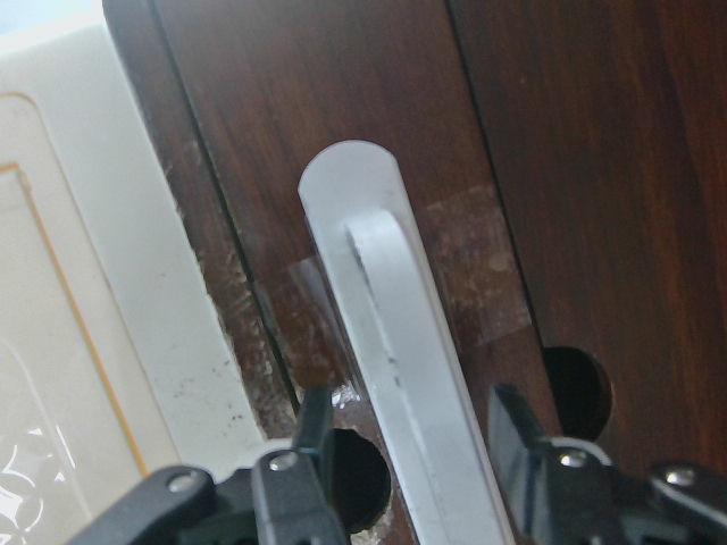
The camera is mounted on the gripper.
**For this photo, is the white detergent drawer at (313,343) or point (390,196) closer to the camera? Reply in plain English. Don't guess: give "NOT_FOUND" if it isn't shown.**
NOT_FOUND

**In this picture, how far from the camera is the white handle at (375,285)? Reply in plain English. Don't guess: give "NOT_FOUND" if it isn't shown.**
Roughly 125 mm.

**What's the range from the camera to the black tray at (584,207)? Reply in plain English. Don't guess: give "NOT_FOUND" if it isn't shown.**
NOT_FOUND

